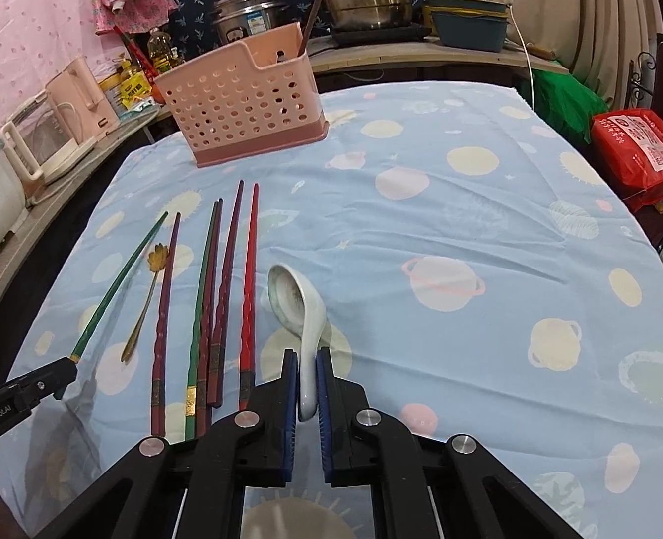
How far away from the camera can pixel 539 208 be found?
0.207 m

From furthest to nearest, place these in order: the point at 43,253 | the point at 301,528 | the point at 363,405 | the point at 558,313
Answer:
1. the point at 43,253
2. the point at 558,313
3. the point at 301,528
4. the point at 363,405

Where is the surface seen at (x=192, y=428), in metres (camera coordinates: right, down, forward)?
(-0.077, 0.090, 0.144)

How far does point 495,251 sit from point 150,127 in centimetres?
86.8

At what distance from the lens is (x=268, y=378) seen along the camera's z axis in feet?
0.535

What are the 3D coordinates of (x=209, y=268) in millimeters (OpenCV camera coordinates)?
(-97, -1, 233)

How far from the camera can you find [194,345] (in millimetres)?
184

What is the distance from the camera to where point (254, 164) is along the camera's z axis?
337mm

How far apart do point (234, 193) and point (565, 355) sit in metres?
0.318

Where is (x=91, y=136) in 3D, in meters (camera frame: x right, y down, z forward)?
(-0.607, -0.358, 0.557)

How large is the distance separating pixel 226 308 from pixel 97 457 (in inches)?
5.96

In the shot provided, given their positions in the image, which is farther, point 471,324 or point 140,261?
point 140,261

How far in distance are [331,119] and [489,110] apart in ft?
0.731

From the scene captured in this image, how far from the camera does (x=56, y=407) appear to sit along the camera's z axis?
6.54 inches

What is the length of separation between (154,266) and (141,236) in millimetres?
81

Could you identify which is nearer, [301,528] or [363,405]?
[363,405]

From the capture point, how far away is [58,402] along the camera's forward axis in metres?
0.169

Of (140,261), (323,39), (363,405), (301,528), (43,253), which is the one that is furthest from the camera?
(323,39)

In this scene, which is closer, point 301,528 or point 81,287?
point 301,528

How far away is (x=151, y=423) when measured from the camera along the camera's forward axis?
150 millimetres

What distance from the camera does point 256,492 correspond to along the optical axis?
0.120 m

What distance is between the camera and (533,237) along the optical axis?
189 millimetres

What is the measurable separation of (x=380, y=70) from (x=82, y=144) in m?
0.761
